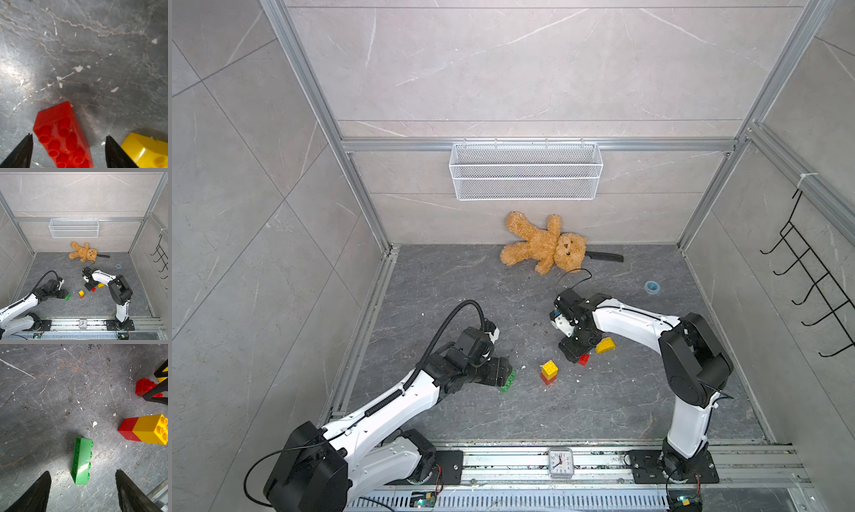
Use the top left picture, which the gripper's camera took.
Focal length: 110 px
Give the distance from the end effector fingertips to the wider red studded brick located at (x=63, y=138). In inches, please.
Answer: 0.4in.
